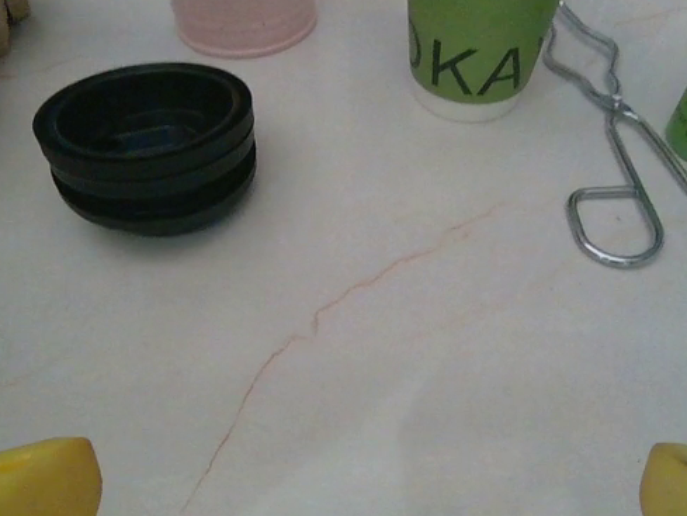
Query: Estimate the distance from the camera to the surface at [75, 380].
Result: From the viewpoint of this photo, the surface at [75, 380] is 21.3 centimeters away.
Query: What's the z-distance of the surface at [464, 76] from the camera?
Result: From the viewpoint of this photo, the surface at [464, 76] is 27.4 centimeters away.
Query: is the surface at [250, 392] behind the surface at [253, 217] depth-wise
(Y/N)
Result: N
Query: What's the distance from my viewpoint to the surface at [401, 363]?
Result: In camera coordinates, the surface at [401, 363] has a depth of 21.2 centimeters.
